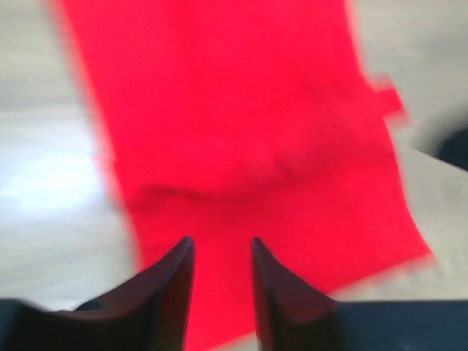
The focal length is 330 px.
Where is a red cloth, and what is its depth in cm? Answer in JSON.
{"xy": [242, 112], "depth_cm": 25.3}
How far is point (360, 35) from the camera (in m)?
0.280
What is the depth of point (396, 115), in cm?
29.3
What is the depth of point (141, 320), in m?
0.063
